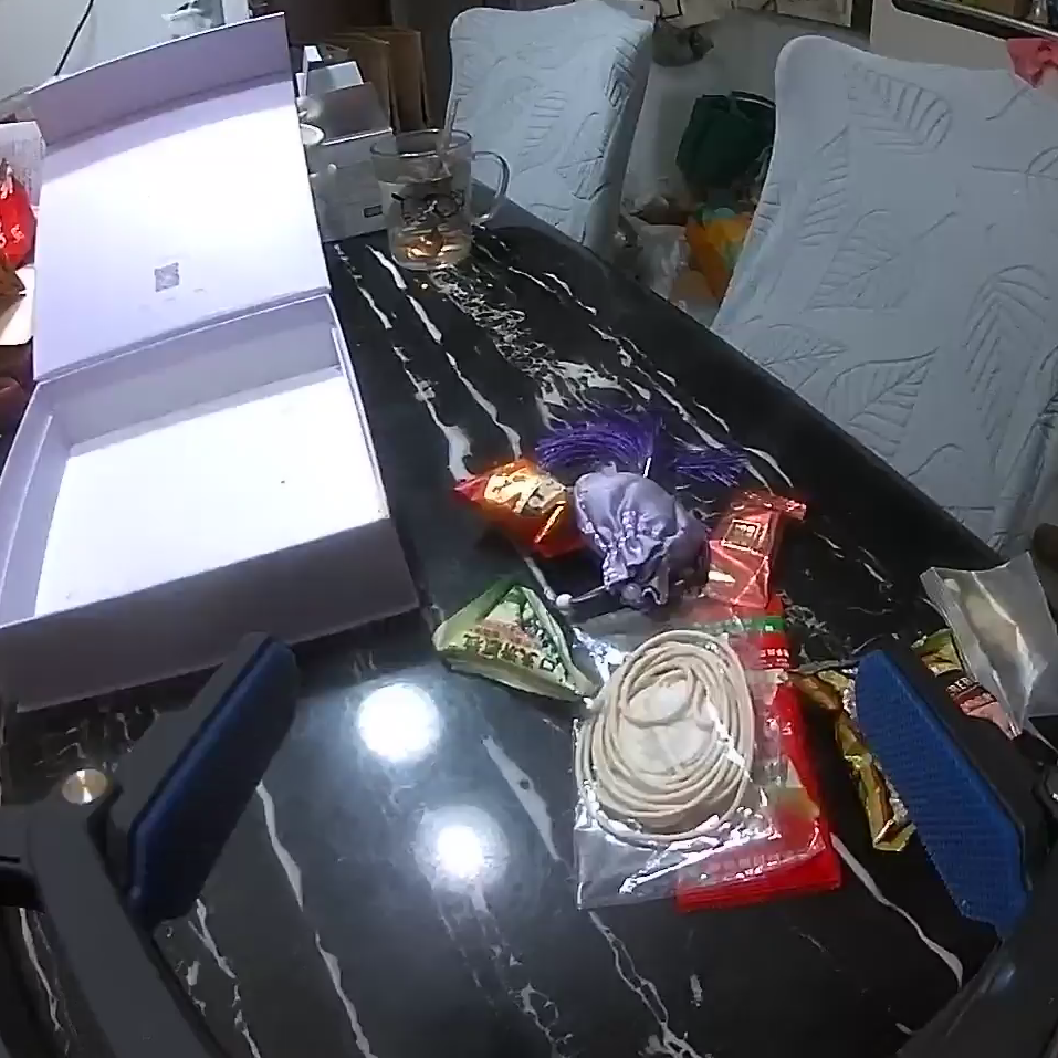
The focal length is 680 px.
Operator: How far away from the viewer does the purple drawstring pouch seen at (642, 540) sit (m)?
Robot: I'd estimate 0.27 m.
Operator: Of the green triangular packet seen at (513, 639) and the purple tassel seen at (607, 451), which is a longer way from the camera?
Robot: The purple tassel, by depth.
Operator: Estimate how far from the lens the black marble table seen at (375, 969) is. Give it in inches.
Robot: The camera is 7 in from the black marble table seen at (375, 969).
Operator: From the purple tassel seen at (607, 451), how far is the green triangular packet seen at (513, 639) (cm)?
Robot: About 14 cm.
